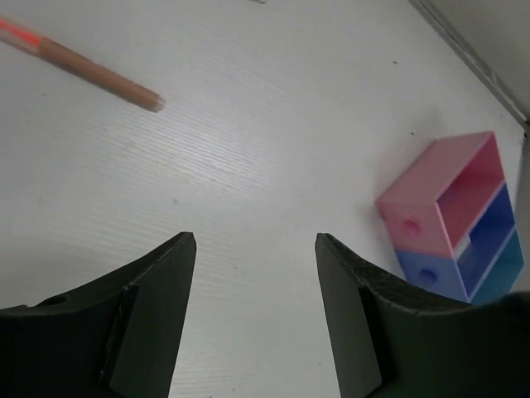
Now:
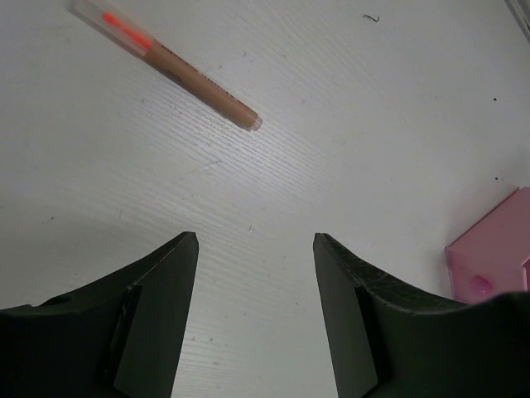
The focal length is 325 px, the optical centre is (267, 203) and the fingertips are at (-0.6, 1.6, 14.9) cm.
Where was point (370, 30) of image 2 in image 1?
[259, 11]
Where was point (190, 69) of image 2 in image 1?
[84, 60]
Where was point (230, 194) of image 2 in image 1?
[148, 171]
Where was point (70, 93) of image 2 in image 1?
out of view
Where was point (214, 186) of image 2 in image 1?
[131, 166]
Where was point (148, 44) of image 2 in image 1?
[38, 41]
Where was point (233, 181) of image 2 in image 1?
[149, 159]
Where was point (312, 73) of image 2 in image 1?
[209, 54]
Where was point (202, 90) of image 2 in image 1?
[100, 79]
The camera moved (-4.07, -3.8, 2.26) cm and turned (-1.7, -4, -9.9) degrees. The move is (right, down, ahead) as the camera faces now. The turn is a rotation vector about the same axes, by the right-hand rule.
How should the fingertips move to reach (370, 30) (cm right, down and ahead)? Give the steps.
In image 1: (259, 11)
Lens distortion: small
With the camera's turn undone = (259, 11) rotated by (1.7, 4, 9.9) degrees = (316, 0)
Shift in x = 316 - 370 = -54 px
Pixels from centre = 316 - 267 = 49 px
Depth = (focal length * move right - pixels from centre * move ahead) / shift = (325 * (-4.07) - 49 * 2.26) / (-54) = (-1322.75 - 110.74) / (-54) = -1433.49 / (-54) = 26.5 cm
Right of the camera ~ 8.5 cm
Down from the camera ~ -14.3 cm
Offset = (right, down, depth) - fingertips = (8.5, -14.3, 26.5) - (-0.6, 1.6, 14.9) = (9.1, -15.9, 11.6) cm
Between the fingers? no
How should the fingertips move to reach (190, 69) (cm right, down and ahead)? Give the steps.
In image 1: (84, 60)
Lens distortion: small
With the camera's turn undone = (84, 60) rotated by (1.7, 4, 9.9) degrees = (137, 26)
Shift in x = 137 - 190 = -53 px
Pixels from centre = 137 - 267 = -130 px
Depth = (focal length * move right - pixels from centre * move ahead) / shift = (325 * (-4.07) - (-130) * 2.26) / (-53) = (-1322.75 - (-293.8)) / (-53) = -1028.95 / (-53) = 19.4 cm
Right of the camera = (x - centre x) * depth / focal length = (190 - 267) * 19.4 / 325 = -4.6 cm
Down from the camera = (y - centre y) * depth / focal length = (69 - 203) * 19.4 / 325 = -8.0 cm
Offset = (right, down, depth) - fingertips = (-4.6, -8.0, 19.4) - (-0.6, 1.6, 14.9) = (-4.0, -9.6, 4.5) cm
Between the fingers? no
